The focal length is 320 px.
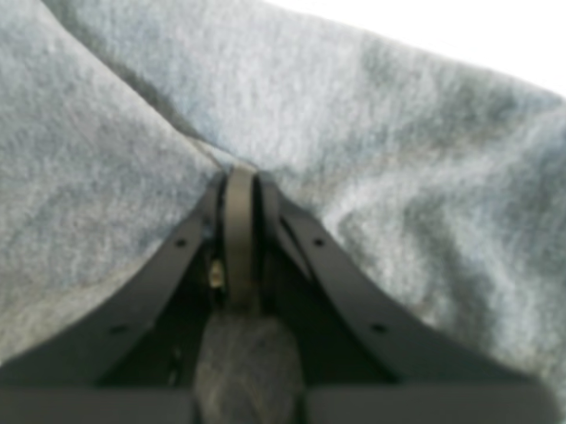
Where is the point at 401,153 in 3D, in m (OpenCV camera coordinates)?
(0.041, -0.020, 0.117)

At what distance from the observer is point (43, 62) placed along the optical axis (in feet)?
0.353

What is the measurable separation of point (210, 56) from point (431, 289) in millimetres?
111

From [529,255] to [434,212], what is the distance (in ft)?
0.110

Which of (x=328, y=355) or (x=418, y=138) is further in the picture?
(x=418, y=138)

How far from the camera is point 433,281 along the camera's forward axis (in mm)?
112

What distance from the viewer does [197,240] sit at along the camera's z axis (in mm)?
82

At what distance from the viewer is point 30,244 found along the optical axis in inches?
4.35

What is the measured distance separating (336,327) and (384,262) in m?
0.052

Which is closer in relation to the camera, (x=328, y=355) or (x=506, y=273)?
(x=328, y=355)

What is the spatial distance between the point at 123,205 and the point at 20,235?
4.0cm

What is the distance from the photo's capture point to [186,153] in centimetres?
11.1

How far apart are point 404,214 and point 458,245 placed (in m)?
0.020

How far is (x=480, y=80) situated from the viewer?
0.114m

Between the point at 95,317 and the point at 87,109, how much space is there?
0.275ft

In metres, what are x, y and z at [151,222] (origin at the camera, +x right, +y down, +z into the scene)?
(-0.048, 0.004, 0.113)

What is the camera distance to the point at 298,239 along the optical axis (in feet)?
0.277

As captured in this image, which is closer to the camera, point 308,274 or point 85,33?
point 308,274

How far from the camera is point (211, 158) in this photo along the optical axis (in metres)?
0.113

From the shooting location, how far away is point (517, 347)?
0.355ft

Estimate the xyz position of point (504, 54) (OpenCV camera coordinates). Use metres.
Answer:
(0.092, -0.066, 0.144)
